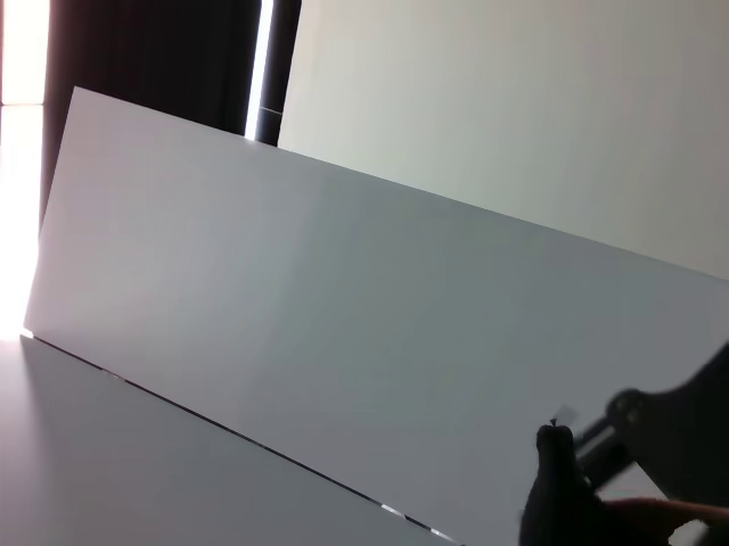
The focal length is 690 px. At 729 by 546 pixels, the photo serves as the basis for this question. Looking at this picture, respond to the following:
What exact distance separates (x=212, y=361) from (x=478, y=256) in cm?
39.4

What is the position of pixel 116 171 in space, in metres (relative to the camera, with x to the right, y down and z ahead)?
(-0.343, -0.151, 0.998)

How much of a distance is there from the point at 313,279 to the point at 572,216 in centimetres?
173.7

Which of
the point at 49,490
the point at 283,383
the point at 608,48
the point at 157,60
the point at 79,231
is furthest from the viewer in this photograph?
the point at 157,60

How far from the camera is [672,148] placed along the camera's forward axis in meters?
2.228

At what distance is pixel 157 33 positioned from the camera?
3.018 meters

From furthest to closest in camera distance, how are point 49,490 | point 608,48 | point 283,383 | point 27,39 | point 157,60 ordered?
point 157,60
point 27,39
point 608,48
point 283,383
point 49,490

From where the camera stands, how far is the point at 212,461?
0.868m

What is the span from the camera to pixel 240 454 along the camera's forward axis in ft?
2.938

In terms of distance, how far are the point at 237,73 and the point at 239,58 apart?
72 millimetres

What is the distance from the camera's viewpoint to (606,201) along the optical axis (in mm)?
2348

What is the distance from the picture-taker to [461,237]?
2.662 ft

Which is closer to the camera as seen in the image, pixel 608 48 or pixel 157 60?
pixel 608 48

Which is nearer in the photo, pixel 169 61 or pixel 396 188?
pixel 396 188

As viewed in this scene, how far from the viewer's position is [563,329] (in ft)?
2.532

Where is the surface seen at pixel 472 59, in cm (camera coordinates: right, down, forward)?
(41.1, -77.3, 248.5)

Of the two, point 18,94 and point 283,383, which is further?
point 18,94

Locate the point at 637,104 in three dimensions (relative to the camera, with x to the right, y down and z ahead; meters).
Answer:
(0.905, -0.557, 2.259)

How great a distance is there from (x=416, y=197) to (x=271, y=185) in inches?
7.80

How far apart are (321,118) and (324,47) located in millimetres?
277

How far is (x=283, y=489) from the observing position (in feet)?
2.780

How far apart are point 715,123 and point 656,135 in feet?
0.557

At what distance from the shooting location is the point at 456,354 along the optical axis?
2.683 ft
